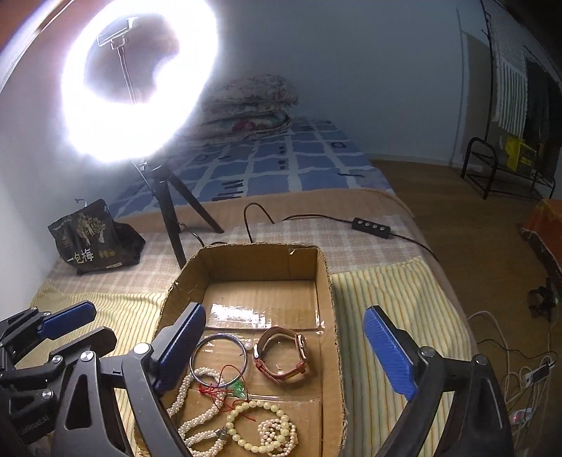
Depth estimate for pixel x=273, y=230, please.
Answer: 0.391 m.
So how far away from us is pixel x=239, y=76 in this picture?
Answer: 1.065 m.
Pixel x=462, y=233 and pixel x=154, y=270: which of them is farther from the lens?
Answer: Pixel x=462, y=233.
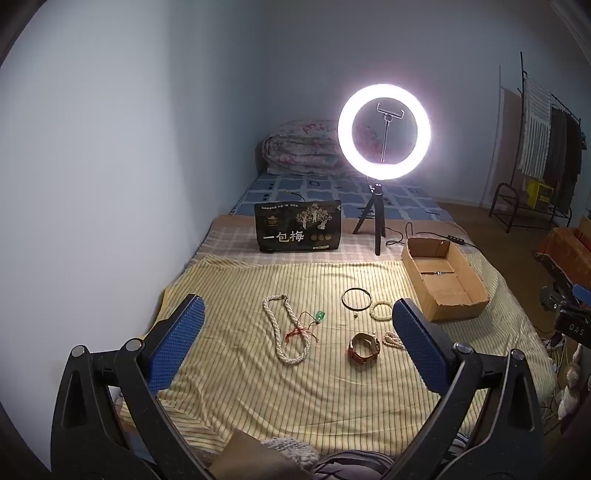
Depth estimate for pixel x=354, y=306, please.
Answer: 0.474 m.
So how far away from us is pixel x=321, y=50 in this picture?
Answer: 1.307 m.
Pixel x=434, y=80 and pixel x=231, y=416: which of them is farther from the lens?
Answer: Pixel x=434, y=80.
